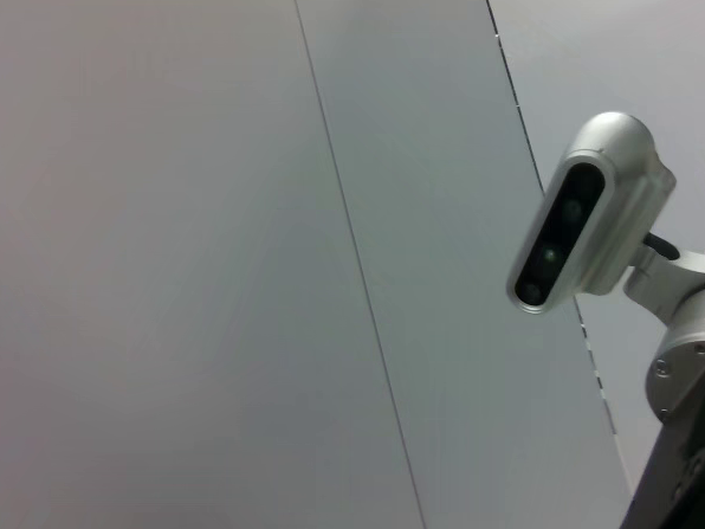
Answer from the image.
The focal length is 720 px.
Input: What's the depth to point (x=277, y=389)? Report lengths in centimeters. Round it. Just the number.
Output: 58
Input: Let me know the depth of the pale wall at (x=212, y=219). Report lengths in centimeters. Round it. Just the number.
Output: 58
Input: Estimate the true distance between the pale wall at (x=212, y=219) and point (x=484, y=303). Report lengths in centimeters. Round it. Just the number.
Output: 36
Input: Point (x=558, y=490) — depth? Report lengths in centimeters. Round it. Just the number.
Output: 81
